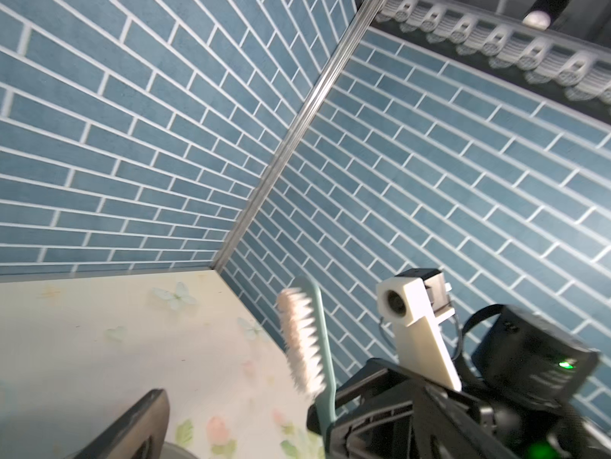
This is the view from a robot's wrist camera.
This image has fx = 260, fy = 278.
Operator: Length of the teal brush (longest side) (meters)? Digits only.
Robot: 0.10
